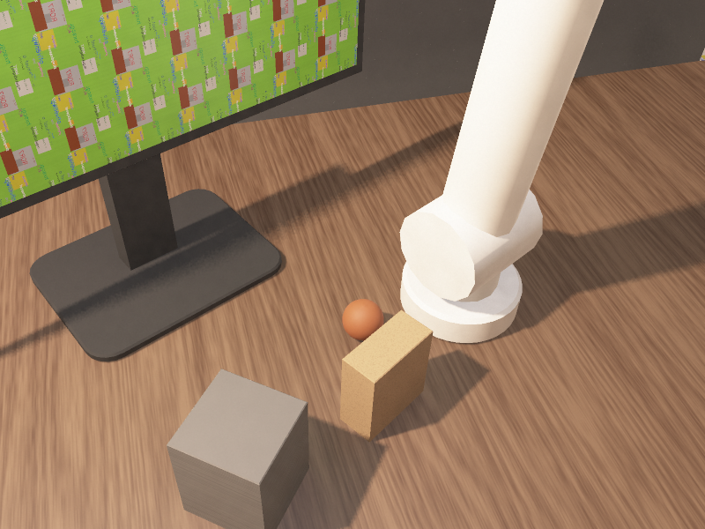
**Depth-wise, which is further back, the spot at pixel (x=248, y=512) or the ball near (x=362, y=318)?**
the ball near (x=362, y=318)

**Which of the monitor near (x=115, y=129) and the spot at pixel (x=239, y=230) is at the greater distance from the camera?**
the spot at pixel (x=239, y=230)

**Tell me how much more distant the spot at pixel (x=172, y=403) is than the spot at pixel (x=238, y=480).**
~14.7 cm

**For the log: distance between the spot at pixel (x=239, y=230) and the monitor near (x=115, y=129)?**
~20.1 cm

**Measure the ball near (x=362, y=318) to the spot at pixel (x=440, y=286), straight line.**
~7.8 cm

